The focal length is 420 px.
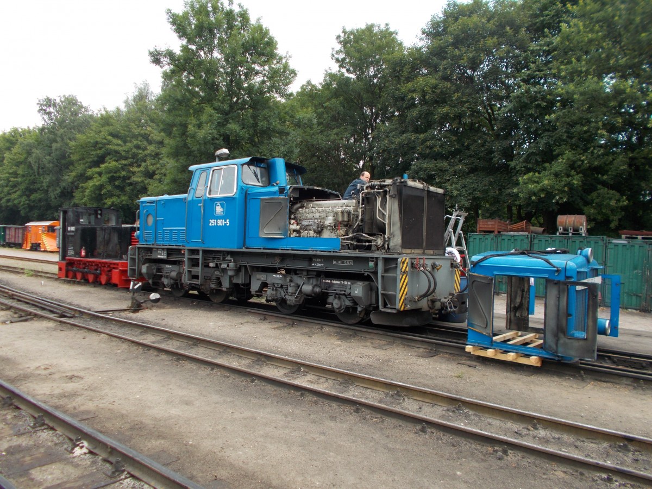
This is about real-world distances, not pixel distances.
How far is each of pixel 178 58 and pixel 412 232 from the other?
1861 centimetres

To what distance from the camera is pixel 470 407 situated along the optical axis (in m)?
4.89

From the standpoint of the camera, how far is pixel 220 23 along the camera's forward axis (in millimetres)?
21734

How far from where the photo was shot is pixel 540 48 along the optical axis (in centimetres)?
1945

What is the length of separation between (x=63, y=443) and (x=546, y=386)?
19.1ft

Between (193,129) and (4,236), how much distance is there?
39668 mm

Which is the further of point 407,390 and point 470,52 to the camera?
point 470,52

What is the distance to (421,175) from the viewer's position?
2158 centimetres

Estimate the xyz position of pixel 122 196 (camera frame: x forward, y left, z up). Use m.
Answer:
(36.94, 17.86, 4.22)

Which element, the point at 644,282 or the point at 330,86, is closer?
the point at 644,282

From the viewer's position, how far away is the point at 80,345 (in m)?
7.62

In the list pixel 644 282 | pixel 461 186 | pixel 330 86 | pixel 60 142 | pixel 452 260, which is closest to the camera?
pixel 452 260

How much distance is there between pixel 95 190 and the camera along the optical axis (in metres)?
37.4

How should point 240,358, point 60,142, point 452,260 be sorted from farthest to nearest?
point 60,142
point 452,260
point 240,358

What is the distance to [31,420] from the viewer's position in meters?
4.56

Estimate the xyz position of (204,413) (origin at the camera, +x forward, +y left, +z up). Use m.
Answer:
(4.83, 1.39, -1.94)

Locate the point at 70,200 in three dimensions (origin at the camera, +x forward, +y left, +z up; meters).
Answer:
(45.16, 27.38, 4.75)

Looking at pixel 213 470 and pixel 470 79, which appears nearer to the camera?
pixel 213 470

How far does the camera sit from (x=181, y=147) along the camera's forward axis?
21.5 meters

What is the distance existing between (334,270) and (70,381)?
15.9ft

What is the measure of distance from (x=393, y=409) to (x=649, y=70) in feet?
37.2

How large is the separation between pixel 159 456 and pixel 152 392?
178cm

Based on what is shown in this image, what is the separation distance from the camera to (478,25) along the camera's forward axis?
2127 cm
